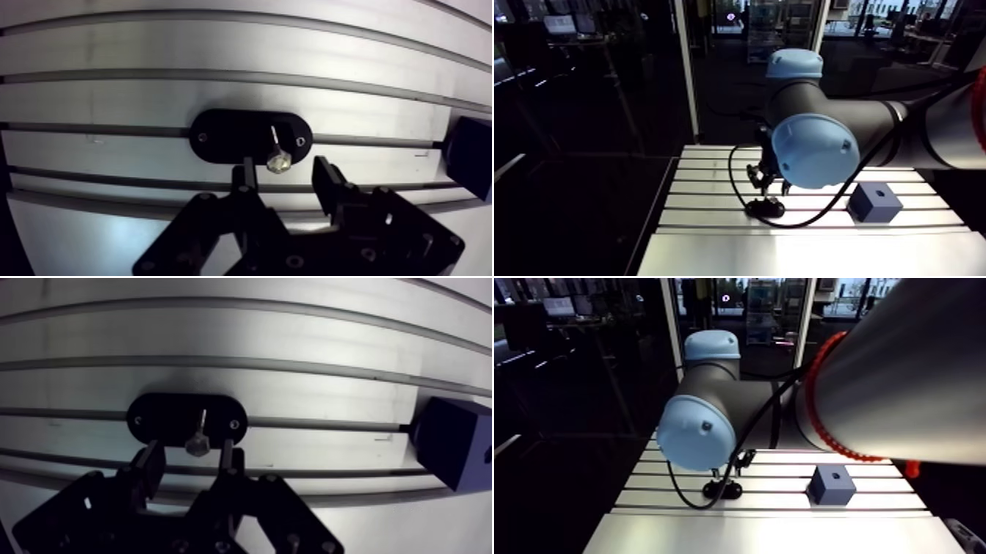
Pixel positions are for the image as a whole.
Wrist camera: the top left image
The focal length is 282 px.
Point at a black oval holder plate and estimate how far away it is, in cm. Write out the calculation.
Pixel: (219, 137)
Edges: (187, 134), (312, 140)
Span in pixels = sqrt((312 - 187)^2 + (140 - 134)^2) = 125 px
True span ≈ 10.5 cm
Distance = focal length * true span / span in pixels = 282 * 10.5 / 125 = 23.7 cm
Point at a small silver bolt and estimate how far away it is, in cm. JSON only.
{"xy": [278, 158], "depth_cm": 19.3}
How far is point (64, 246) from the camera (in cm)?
25.9
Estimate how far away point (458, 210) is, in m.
0.271
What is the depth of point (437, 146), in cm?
25.8
